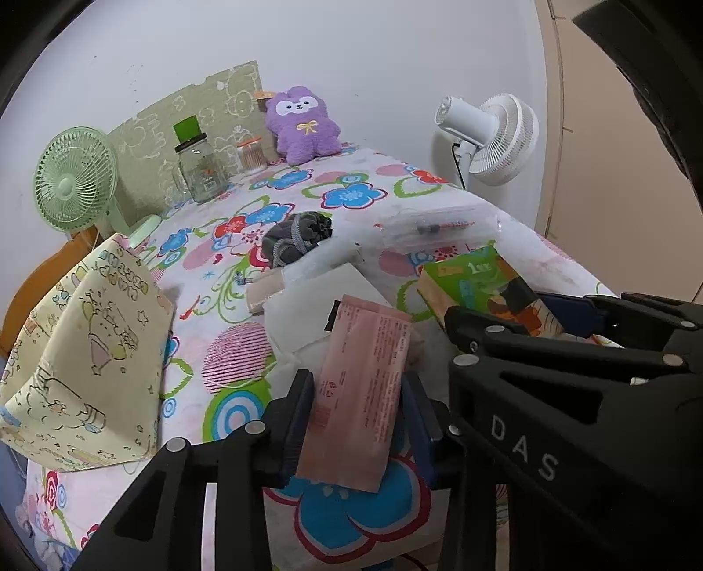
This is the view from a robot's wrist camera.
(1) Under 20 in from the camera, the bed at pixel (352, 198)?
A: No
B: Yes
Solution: B: Yes
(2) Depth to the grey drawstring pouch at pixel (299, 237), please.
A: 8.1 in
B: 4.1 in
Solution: A: 8.1 in
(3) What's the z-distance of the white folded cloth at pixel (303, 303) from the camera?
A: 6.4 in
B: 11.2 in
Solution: A: 6.4 in
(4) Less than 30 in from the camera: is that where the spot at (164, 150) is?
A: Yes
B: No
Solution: A: Yes
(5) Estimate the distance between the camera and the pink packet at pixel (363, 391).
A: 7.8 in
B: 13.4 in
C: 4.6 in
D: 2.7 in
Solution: C: 4.6 in
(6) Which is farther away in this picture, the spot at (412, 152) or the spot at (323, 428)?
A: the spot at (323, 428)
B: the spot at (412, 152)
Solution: B: the spot at (412, 152)
